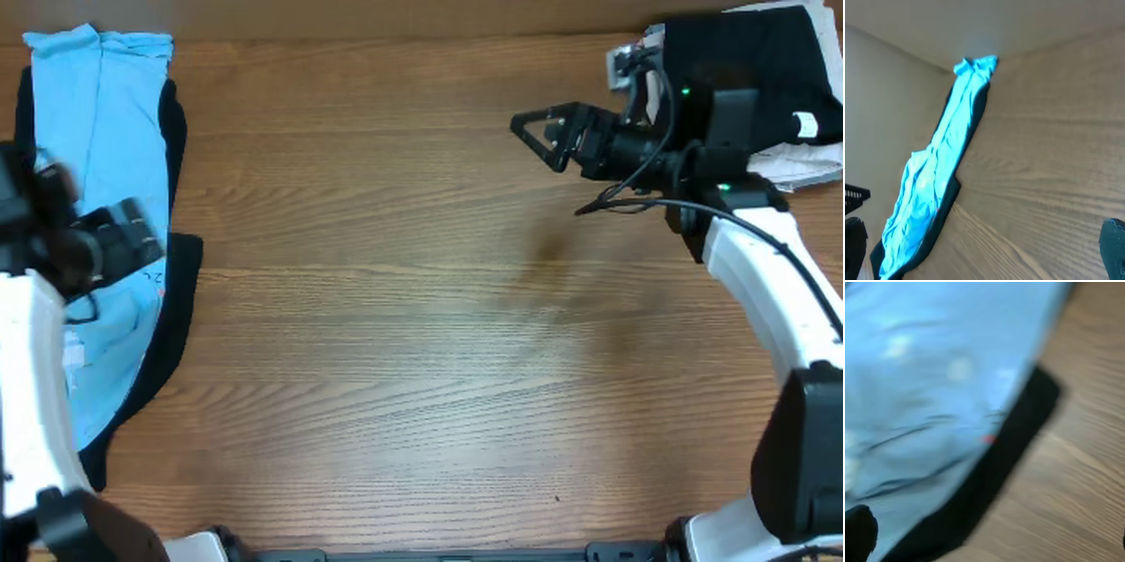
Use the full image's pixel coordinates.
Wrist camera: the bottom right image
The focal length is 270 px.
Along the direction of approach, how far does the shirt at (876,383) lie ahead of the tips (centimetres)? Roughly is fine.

about 16 centimetres

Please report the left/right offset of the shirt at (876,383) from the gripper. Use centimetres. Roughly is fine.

11 centimetres left

